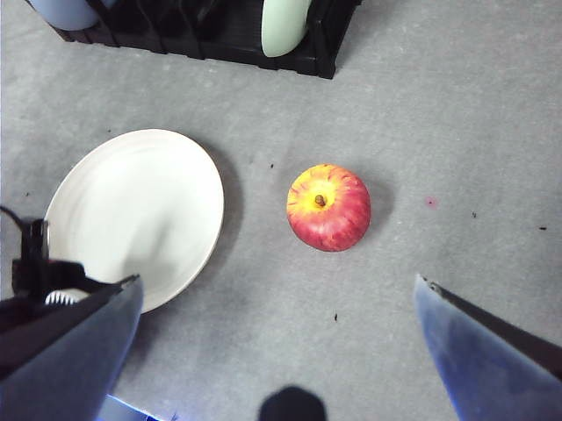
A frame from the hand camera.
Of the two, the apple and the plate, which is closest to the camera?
apple
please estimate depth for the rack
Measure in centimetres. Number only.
47.3
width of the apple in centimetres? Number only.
6.8
